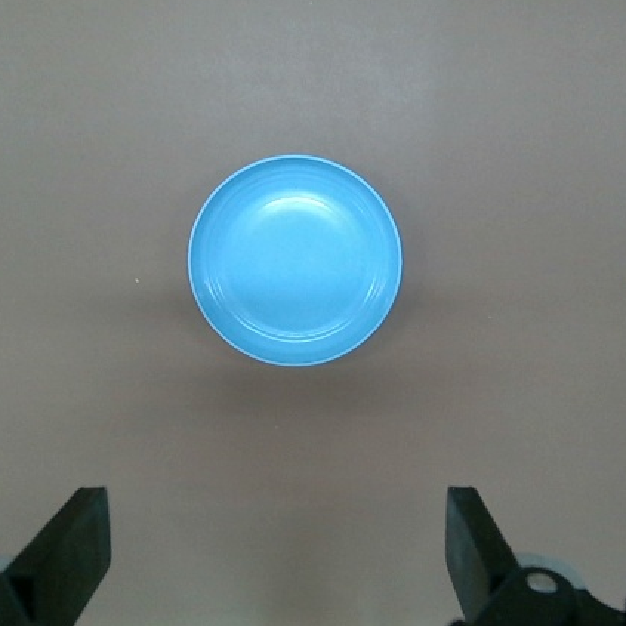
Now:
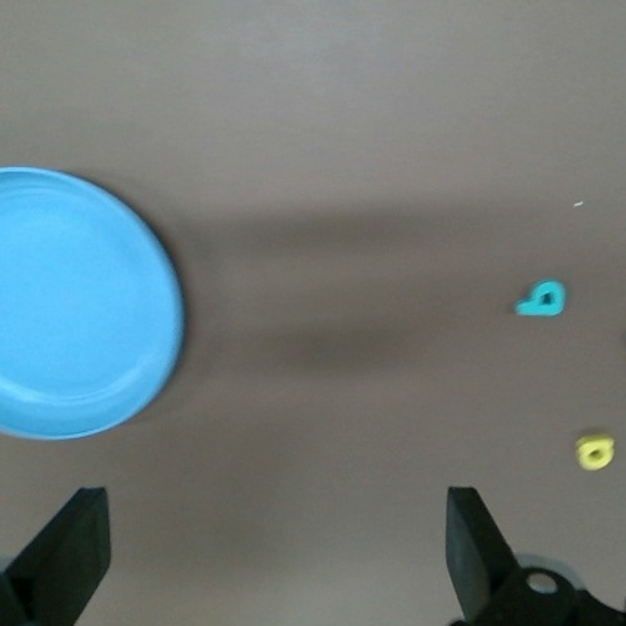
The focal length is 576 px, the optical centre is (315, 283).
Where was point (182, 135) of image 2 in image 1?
[415, 145]
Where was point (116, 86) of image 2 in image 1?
[373, 106]
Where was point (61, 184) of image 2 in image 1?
[330, 171]
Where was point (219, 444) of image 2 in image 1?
[404, 384]
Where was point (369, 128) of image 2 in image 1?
[547, 151]
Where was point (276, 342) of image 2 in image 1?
[459, 304]
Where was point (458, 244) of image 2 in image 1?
[600, 240]
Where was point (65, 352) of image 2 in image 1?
[302, 300]
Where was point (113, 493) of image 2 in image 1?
[314, 419]
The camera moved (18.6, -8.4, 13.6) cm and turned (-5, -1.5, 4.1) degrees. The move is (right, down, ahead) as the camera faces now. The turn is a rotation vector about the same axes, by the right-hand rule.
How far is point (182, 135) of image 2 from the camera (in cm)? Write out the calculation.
Same point in image 1: (415, 145)
Lens distortion: small
Without the rotation = (415, 145) rotated by (5, 1.5, -4.1) degrees = (421, 82)
Disparity in x = 421 - 182 = 239 px
Pixels from centre = 421 - 315 = 106 px
Depth = (focal length · move right - pixels from centre · move ahead) / disparity = (576 · 18.6 - 106 · 13.6) / 239 = (10713.6 - 1441.6) / 239 = 9272 / 239 = 38.8 cm
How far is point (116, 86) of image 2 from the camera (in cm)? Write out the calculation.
Same point in image 1: (373, 106)
Lens distortion: small
Without the rotation = (373, 106) rotated by (5, 1.5, -4.1) degrees = (375, 44)
Disparity in x = 375 - 116 = 259 px
Pixels from centre = 375 - 315 = 60 px
Depth = (focal length · move right - pixels from centre · move ahead) / disparity = (576 · 18.6 - 60 · 13.6) / 259 = (10713.6 - 816) / 259 = 9897.6 / 259 = 38.2 cm
